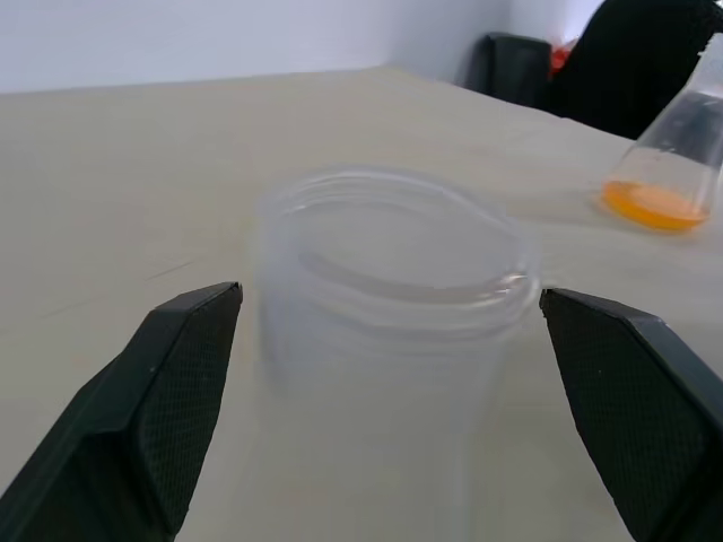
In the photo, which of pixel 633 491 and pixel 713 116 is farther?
pixel 713 116

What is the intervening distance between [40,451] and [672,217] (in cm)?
45.0

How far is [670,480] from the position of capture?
0.204 feet

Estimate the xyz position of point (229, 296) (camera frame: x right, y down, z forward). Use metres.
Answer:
(-0.028, 0.005, 0.095)

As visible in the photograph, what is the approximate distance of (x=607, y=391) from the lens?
76 millimetres

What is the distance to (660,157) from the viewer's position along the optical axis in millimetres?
366

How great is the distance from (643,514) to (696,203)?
1.280 ft

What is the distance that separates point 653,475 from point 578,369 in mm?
24

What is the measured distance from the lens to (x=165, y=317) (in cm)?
7.3

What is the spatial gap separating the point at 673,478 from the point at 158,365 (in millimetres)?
74

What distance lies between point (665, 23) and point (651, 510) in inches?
41.90

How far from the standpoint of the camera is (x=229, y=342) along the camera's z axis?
94mm

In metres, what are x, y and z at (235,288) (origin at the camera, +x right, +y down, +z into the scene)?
(-0.028, 0.004, 0.099)

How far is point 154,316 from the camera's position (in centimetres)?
7.3

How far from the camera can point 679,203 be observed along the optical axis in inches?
14.47

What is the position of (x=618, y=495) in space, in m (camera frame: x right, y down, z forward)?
(0.042, 0.037, 0.072)

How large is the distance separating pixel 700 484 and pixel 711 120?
38.1 centimetres

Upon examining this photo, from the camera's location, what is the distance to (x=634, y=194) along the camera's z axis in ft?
1.28

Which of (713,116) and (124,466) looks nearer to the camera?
(124,466)

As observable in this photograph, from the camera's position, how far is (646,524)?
6.6cm
